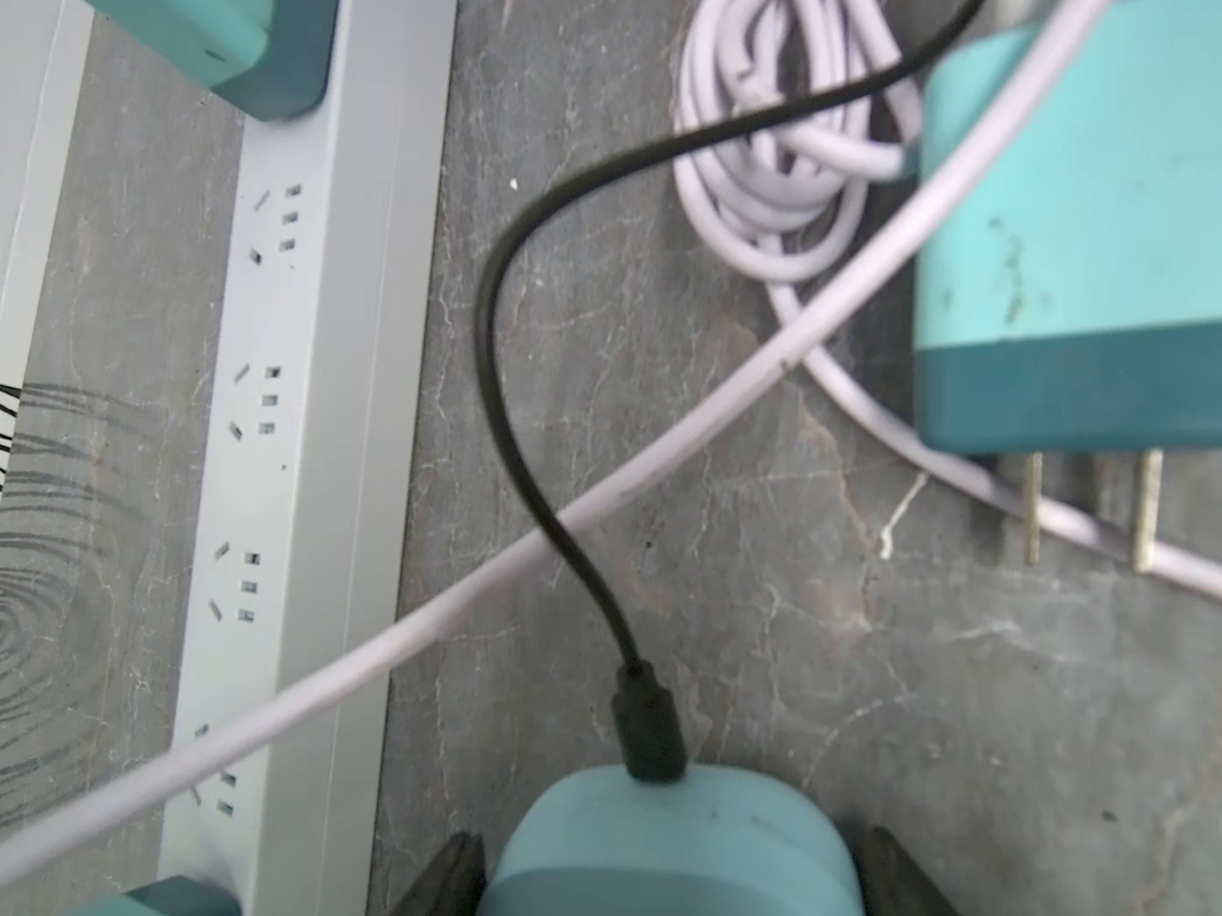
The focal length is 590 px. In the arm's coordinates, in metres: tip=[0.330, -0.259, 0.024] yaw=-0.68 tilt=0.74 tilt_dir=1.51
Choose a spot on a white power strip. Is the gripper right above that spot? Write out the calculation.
White power strip: pixel (336, 192)
Spot straight below the gripper: (667, 844)
Gap right in the picture ≈ -0.082 m
Gap up in the picture ≈ 0.127 m
Picture right, in the arm's axes = (cos(yaw), sin(yaw)) = (cos(-0.68), sin(-0.68)) = (0.778, -0.629)
Picture up, in the arm's axes = (-sin(yaw), cos(yaw)) = (0.629, 0.778)
Move = gap right × picture right + gap up × picture up = -0.082 × (0.778, -0.629) + 0.127 × (0.629, 0.778) = (0.016, 0.150) m
Target = tip + move = (0.330, -0.259) + (0.016, 0.150) = (0.346, -0.109) m
Distance to move = √(0.016² + 0.150²) = 0.151 m
Lined up (within 0.02 m)? 0.151 ≥ 0.02, so no
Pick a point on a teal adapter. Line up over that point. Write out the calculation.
Teal adapter: pixel (1144, 275)
Spot straight below the gripper: (667, 844)
Gap right in the picture ≈ 0.066 m
Gap up in the picture ≈ 0.070 m
Picture right, in the arm's axes = (cos(yaw), sin(yaw)) = (cos(-0.68), sin(-0.68)) = (0.778, -0.629)
Picture up, in the arm's axes = (-sin(yaw), cos(yaw)) = (0.629, 0.778)
Move = gap right × picture right + gap up × picture up = 0.066 × (0.778, -0.629) + 0.070 × (0.629, 0.778) = (0.095, 0.013) m
Target = tip + move = (0.330, -0.259) + (0.095, 0.013) = (0.425, -0.246) m
Distance to move = √(0.095² + 0.013²) = 0.096 m
Lined up already (within 0.02 m)? 0.096 ≥ 0.02, so no
